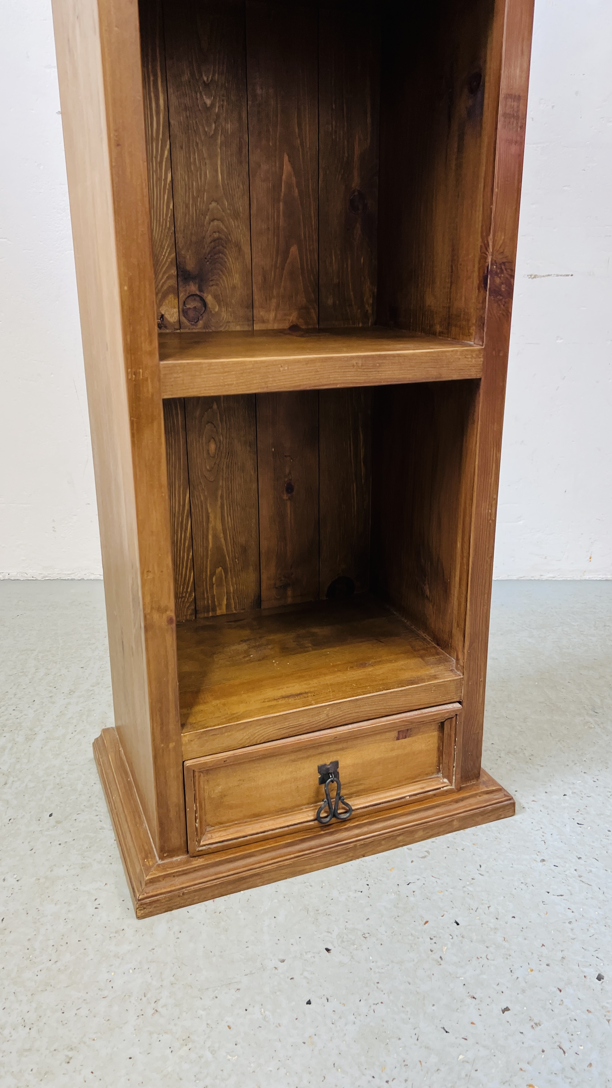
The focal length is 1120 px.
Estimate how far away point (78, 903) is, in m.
1.36
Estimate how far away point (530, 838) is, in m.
1.48
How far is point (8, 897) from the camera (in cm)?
137.7
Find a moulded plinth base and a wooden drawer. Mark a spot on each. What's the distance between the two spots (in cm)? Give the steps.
Moulded plinth base: pixel (277, 853), depth ≈ 139.8 cm
Wooden drawer: pixel (295, 786), depth ≈ 142.1 cm
Offset across the image ≈ 8.2 cm
Depth offset = 142.1 - 139.8 = 2.3 cm
Total distance = √(offset across the image² + depth offset²) = √(8.2² + 2.3²) = 8.5 cm
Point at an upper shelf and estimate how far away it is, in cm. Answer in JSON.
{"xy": [307, 360], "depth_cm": 126.6}
